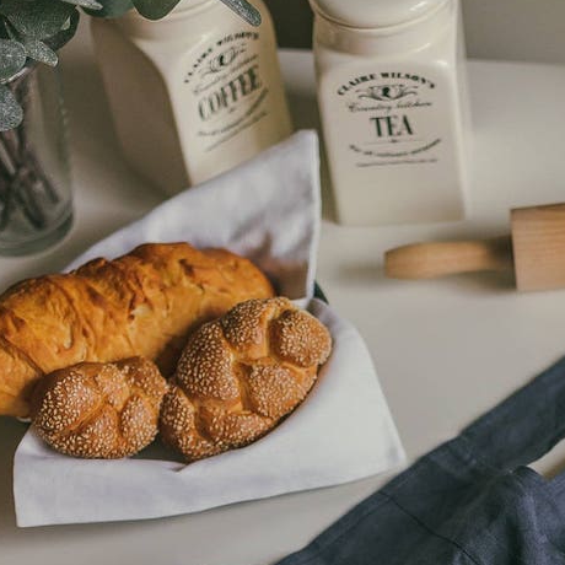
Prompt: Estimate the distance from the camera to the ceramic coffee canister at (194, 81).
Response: around 1.33 meters

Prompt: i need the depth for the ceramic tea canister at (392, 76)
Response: around 1.29 meters

